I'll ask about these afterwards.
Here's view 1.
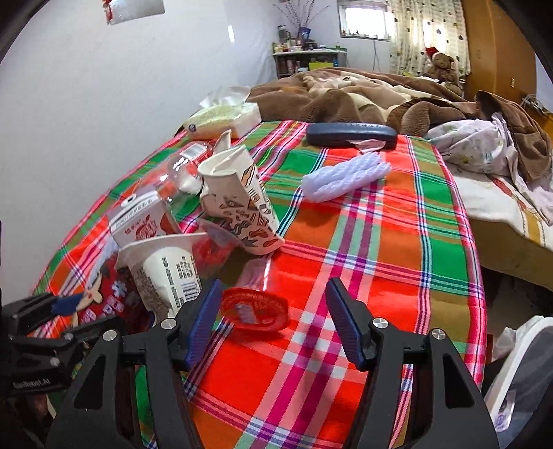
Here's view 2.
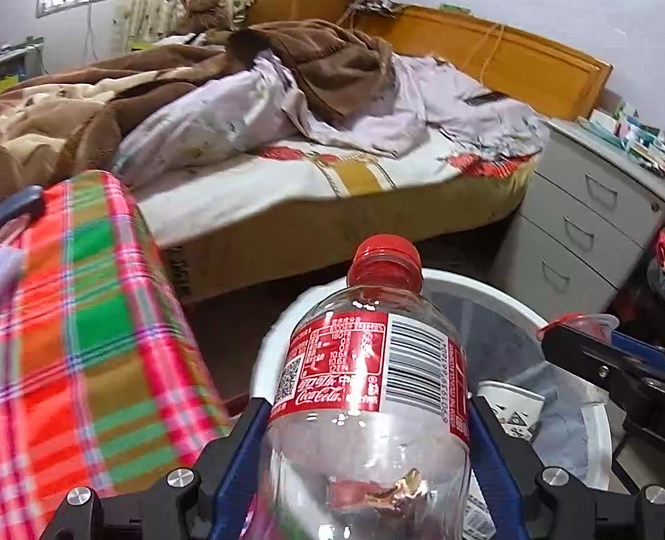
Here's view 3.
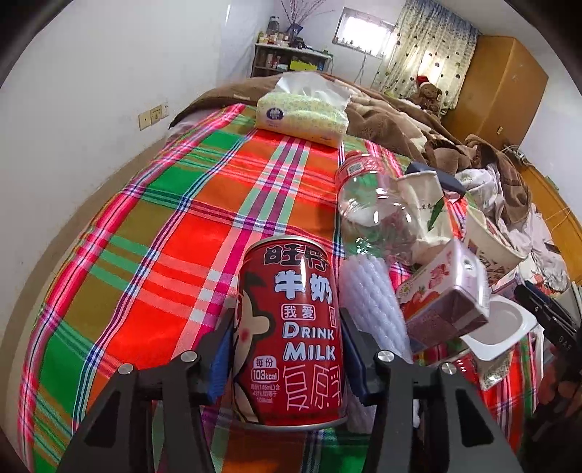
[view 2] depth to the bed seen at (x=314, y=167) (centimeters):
69.1
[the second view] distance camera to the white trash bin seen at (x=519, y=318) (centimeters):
27.3
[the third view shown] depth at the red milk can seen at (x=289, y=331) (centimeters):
8.3
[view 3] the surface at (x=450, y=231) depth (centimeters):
17.0
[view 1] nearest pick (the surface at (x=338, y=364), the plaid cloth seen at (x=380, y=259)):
surface at (x=338, y=364)
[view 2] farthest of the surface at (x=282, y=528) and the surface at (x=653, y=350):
surface at (x=653, y=350)
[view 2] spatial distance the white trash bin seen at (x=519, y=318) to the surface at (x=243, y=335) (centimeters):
61.8
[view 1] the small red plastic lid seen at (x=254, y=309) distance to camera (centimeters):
11.9
